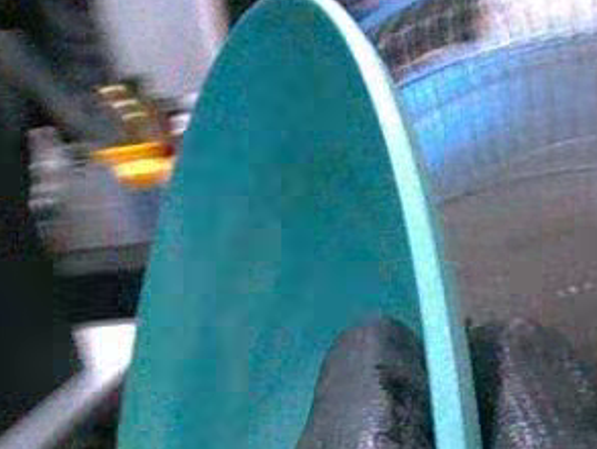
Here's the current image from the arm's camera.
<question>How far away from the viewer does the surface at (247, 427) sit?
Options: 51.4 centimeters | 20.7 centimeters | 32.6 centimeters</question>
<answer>20.7 centimeters</answer>
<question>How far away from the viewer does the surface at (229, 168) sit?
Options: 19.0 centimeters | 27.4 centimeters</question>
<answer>19.0 centimeters</answer>
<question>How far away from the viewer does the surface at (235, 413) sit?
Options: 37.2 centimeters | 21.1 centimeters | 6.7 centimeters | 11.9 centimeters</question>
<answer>21.1 centimeters</answer>
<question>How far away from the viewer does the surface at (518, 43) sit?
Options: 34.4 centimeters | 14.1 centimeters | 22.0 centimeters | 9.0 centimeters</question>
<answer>34.4 centimeters</answer>
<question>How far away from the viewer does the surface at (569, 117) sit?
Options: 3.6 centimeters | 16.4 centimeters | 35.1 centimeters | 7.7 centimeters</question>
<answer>35.1 centimeters</answer>
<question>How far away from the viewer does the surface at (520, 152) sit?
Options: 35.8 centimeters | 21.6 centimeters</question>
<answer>35.8 centimeters</answer>
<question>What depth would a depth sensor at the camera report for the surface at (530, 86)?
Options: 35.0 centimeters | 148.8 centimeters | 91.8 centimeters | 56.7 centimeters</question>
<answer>35.0 centimeters</answer>
